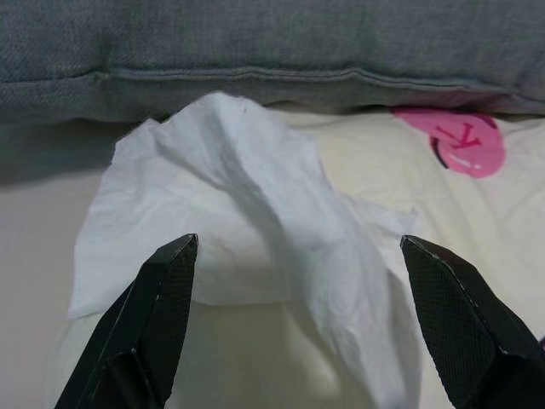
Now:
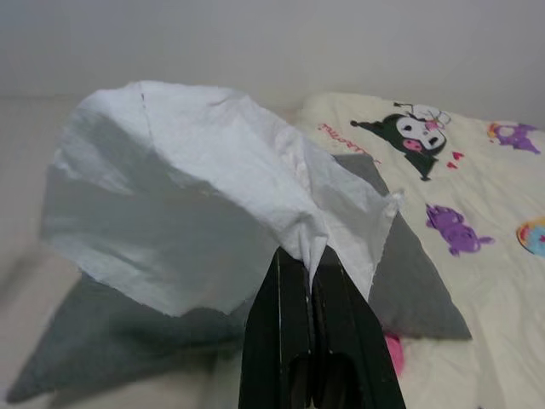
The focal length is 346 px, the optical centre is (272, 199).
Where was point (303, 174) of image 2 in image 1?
moved
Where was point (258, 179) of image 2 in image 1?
moved
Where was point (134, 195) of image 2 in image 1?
moved
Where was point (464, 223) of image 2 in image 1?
out of view
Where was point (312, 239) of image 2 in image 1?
moved
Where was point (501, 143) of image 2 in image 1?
out of view
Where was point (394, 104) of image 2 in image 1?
out of view
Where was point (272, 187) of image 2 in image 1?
moved
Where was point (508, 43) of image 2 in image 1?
out of view
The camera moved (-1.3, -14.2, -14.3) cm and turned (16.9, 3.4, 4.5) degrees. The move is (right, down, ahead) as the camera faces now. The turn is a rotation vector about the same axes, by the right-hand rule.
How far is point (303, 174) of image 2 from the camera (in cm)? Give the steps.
Same point in image 1: it moved, so can't triangulate
Depth by eye ~ 12.6 cm
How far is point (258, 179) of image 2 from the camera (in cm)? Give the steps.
Same point in image 1: it moved, so can't triangulate
Depth by eye ~ 9.9 cm
